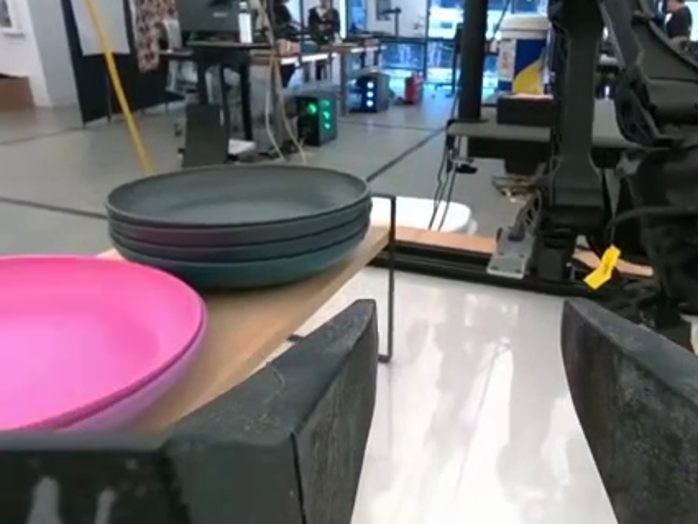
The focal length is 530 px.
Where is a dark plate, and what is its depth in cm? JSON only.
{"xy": [250, 234], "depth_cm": 33.6}
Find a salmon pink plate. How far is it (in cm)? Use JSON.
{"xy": [35, 337], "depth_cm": 30.5}
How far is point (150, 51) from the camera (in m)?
5.042
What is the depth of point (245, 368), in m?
0.310
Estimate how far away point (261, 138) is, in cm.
440.4
